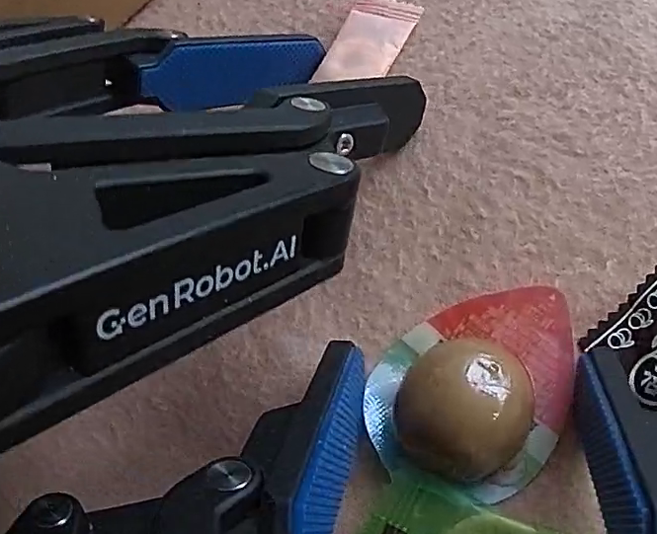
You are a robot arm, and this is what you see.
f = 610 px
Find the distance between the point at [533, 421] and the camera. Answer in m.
Approximately 0.111 metres.
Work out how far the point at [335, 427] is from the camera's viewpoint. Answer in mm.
Approximately 98 millimetres.
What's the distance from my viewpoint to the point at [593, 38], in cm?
Approximately 15.3 centimetres.
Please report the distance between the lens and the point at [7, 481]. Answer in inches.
Approximately 5.6 inches.
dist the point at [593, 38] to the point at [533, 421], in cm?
Approximately 11.0 centimetres.
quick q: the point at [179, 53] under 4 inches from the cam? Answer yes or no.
No.
